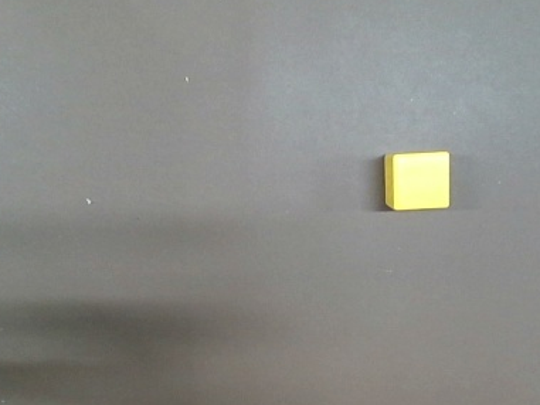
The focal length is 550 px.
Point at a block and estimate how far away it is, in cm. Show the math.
Pixel: (417, 181)
Endpoints: (383, 180), (450, 180)
Apparent size = 450 - 383 = 67 px
True size ≈ 5.9 cm
Depth = focal length * true size / apparent size = 550 * 5.9 / 67 = 48.4 cm
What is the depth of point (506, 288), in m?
0.554
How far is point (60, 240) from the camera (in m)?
0.545
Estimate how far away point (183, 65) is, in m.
0.508
